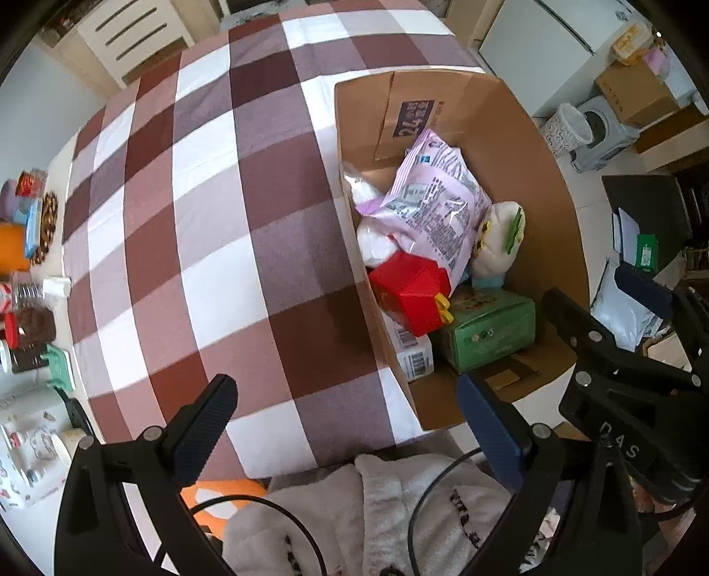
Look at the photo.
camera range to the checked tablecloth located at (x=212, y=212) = 267 mm
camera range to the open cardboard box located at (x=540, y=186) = 151 mm
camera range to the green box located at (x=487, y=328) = 166 mm
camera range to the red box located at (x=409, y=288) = 169 mm
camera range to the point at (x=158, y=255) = 266 mm
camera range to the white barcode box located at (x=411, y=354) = 187 mm
